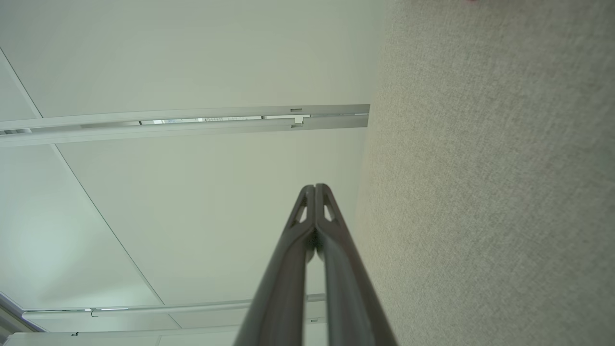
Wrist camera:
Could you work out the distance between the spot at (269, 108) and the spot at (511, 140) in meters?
About 0.574 m.
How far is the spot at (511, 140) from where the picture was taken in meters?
About 0.130 m.
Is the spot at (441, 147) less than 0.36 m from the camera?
Yes.
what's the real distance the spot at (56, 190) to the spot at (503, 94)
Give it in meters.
About 1.173 m.
